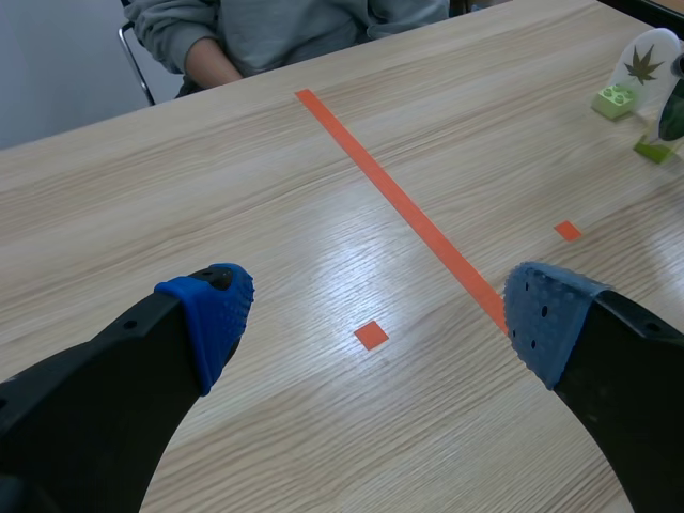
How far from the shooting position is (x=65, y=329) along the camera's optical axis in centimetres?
32.8

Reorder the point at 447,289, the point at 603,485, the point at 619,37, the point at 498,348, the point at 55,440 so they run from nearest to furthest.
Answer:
the point at 55,440, the point at 603,485, the point at 498,348, the point at 447,289, the point at 619,37

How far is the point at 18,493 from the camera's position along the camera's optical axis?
0.054 m

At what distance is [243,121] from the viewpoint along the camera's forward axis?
0.475 metres

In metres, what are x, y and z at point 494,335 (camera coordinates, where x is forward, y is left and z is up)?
(0.325, -0.115, -0.054)

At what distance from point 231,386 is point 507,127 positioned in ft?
1.295

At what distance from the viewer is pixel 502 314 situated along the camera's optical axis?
0.334 m

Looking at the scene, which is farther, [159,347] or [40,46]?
[40,46]

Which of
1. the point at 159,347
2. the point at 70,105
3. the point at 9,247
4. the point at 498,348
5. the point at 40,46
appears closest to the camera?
the point at 159,347

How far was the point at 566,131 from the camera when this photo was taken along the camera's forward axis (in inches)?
18.34

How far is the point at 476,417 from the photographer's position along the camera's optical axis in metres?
0.289

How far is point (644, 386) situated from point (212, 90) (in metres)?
0.540

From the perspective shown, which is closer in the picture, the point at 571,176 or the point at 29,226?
the point at 29,226

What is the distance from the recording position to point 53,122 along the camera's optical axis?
1.020 metres

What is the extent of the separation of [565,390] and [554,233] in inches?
12.64

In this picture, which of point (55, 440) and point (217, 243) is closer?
point (55, 440)

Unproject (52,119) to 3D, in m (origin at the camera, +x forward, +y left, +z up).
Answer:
(1.014, 0.714, 0.357)

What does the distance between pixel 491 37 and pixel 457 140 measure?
0.767ft

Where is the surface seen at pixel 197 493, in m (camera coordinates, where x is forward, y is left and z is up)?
(0.262, 0.093, -0.144)

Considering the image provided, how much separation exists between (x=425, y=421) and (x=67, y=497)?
0.832 ft

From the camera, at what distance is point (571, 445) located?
0.278m

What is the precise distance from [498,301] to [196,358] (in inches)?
11.50

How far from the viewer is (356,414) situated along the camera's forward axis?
0.290 meters
